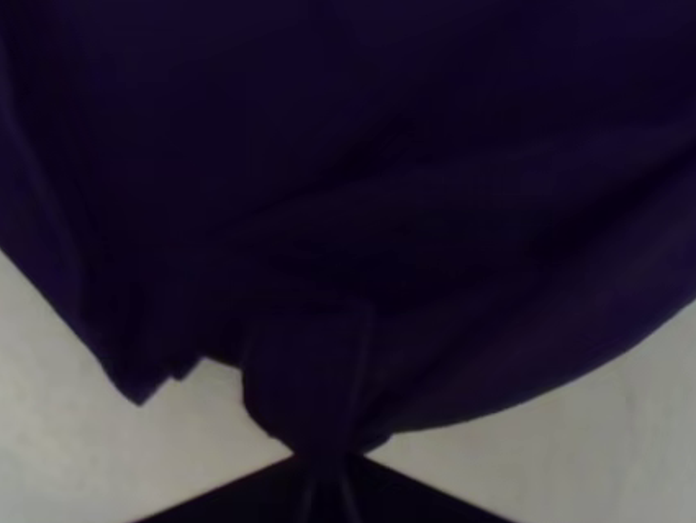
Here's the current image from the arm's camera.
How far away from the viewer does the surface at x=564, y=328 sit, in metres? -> Around 0.167 metres.
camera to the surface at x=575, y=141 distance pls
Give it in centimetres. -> Around 16.2 centimetres.
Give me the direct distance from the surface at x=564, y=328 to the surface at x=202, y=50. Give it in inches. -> Around 5.2 inches.
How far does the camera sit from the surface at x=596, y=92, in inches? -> Around 6.4 inches.
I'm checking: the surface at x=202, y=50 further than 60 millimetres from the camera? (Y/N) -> Y.
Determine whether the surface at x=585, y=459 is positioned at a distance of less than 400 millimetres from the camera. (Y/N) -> Y.
